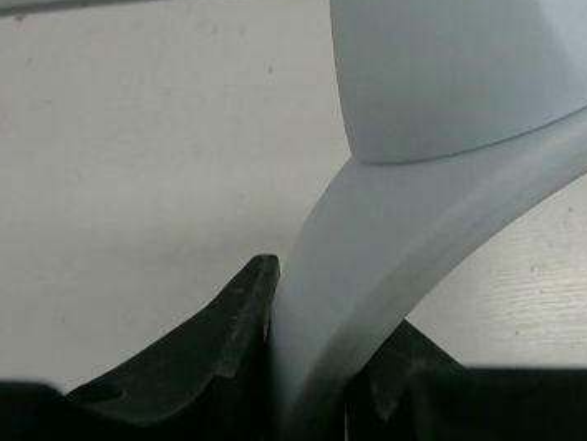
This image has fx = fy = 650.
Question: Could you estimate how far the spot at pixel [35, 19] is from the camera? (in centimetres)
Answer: Around 57.6 centimetres

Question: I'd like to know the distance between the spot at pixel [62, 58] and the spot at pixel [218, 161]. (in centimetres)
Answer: Around 16.8 centimetres

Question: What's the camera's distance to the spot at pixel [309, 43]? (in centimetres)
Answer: Around 54.4 centimetres

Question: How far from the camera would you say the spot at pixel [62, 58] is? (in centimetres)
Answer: Around 56.8 centimetres

